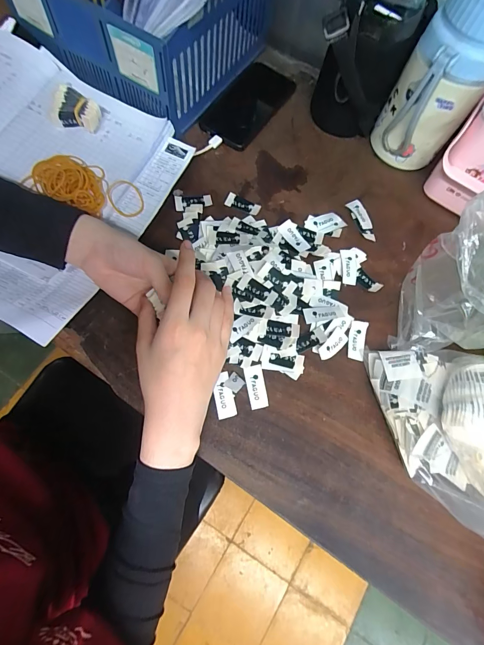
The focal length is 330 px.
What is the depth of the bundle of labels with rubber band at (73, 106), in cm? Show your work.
Edge pixels: (52, 104), (102, 113)
Physical span: about 6.2 cm
Span in pixels = sqrt((102 - 52)^2 + (113 - 104)^2) = 51 px
Depth = focal length * physical span / span in pixels = 330 * 6.2 / 51 = 40.1 cm
